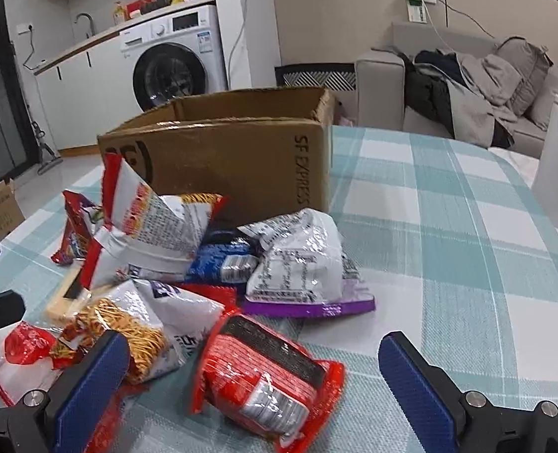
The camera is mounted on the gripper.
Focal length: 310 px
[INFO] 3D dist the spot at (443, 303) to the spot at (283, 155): 16.5 cm
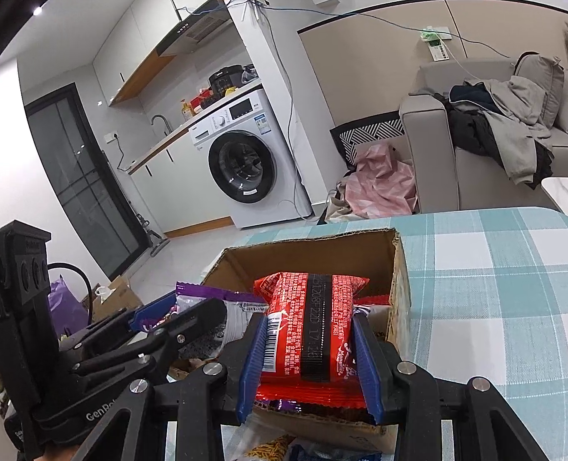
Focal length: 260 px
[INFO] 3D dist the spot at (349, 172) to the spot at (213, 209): 113.9 cm
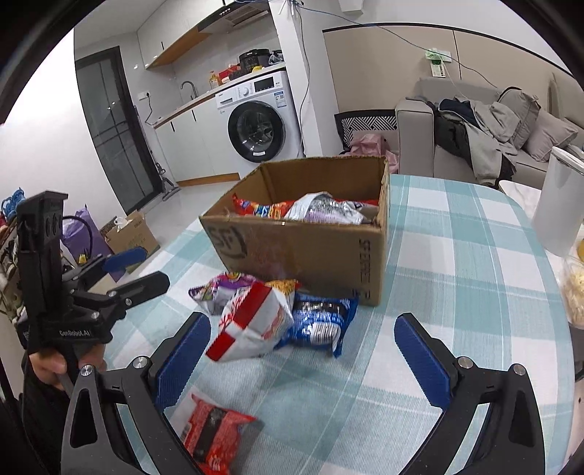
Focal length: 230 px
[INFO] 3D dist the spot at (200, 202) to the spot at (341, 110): 155.6 cm
